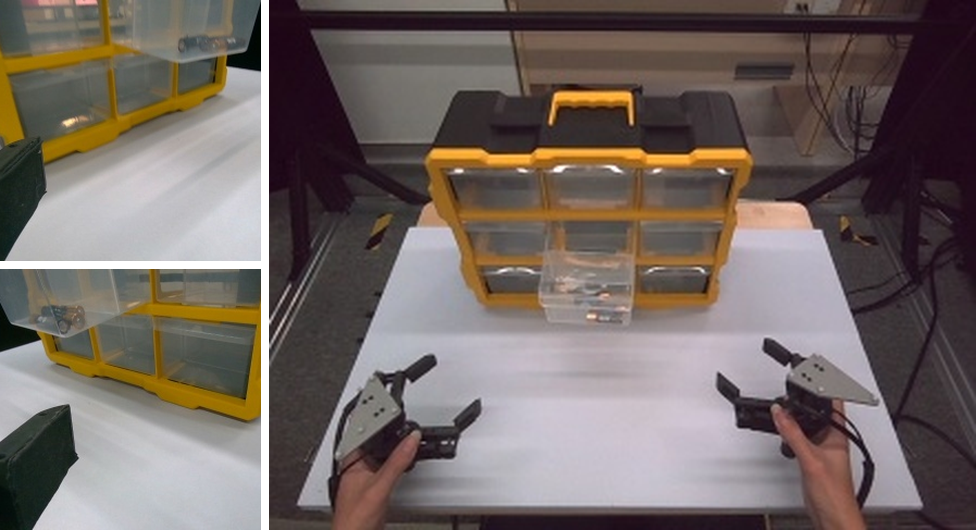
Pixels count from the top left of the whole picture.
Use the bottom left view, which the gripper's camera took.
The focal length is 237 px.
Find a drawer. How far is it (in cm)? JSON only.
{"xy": [57, 295], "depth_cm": 19.8}
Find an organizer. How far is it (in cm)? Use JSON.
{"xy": [190, 351], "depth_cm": 27.3}
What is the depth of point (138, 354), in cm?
32.3
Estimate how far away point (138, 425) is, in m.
0.276
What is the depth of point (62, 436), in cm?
8.3
